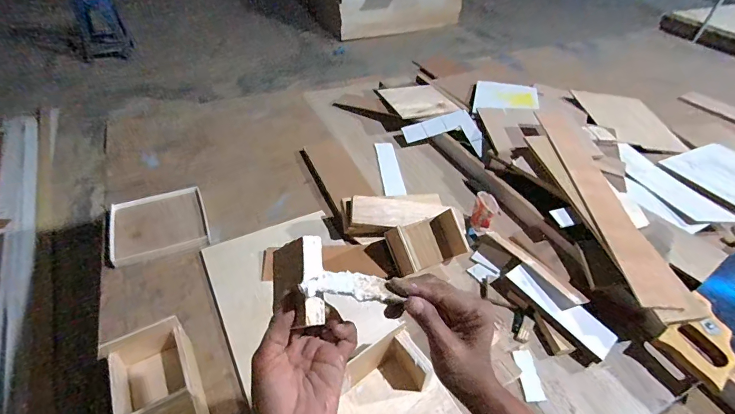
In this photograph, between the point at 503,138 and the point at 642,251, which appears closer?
the point at 642,251

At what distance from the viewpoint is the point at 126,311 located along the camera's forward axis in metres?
0.61

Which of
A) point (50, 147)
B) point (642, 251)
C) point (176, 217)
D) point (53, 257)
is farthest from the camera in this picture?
point (50, 147)

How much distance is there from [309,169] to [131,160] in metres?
0.43

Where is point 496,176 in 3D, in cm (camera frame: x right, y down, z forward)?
(29.7, -7.0, 85.6)

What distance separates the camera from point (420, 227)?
732mm

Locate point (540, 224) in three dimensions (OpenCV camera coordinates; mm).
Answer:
(359, 36, 776)

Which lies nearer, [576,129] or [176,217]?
[176,217]

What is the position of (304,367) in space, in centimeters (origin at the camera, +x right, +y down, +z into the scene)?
(-5.1, 12.9, 30.0)

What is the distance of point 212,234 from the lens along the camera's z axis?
2.459 ft

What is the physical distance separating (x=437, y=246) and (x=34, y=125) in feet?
7.73

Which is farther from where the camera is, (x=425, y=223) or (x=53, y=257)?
(x=53, y=257)

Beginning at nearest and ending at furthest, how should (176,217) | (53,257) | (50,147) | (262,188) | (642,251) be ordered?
1. (642,251)
2. (176,217)
3. (262,188)
4. (53,257)
5. (50,147)

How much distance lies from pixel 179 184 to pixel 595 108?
134.4cm

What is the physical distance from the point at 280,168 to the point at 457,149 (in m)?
0.45

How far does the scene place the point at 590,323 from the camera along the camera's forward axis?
604mm

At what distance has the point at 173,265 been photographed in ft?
2.24

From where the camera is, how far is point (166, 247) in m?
0.70

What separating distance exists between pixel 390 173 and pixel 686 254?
1.958 feet

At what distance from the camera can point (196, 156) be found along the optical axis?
0.94 meters

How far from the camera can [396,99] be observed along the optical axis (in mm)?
1125

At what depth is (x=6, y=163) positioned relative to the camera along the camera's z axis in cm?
169.8

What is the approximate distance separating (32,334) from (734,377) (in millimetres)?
1752
